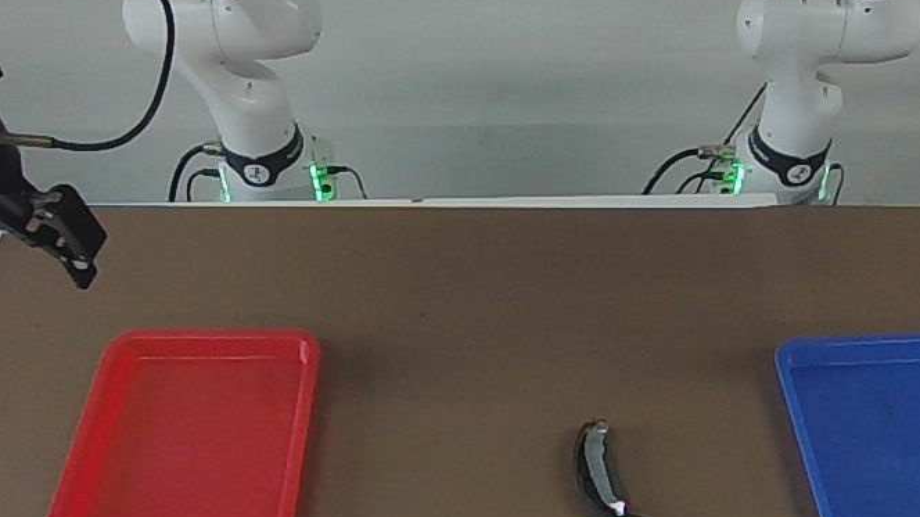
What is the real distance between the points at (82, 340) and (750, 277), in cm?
88.7
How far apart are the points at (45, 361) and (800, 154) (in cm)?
108.7
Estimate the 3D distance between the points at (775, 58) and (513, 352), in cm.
53.3
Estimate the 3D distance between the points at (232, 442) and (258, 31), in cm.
52.8
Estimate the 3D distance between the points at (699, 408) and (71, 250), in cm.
70.2
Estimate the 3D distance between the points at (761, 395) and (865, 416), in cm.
12.6
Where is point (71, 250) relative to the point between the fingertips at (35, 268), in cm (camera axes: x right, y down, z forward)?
6.2, -0.7, -5.9
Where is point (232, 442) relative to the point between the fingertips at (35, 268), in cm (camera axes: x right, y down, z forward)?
5.9, 17.1, 29.9
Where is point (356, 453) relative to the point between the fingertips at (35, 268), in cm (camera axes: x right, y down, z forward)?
20.7, 18.4, 29.5
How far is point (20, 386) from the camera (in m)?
1.047
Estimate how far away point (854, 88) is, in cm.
185.8
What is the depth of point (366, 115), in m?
1.857
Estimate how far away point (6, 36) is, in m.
1.662
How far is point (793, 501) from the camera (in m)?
0.978
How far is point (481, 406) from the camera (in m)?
1.044
